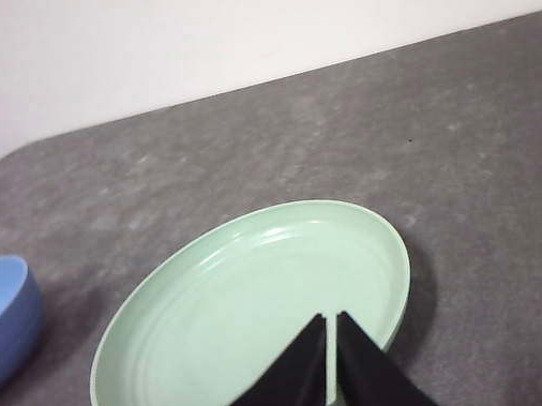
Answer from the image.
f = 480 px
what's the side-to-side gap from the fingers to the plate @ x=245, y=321 left by 5.4 cm
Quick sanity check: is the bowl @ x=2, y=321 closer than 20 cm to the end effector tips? no
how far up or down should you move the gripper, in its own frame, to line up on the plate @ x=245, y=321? down by 10.7 cm
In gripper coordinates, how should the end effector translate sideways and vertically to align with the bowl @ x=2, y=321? left by 21.4 cm, then down by 10.9 cm
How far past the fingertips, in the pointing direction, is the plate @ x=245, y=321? approximately 16.2 cm
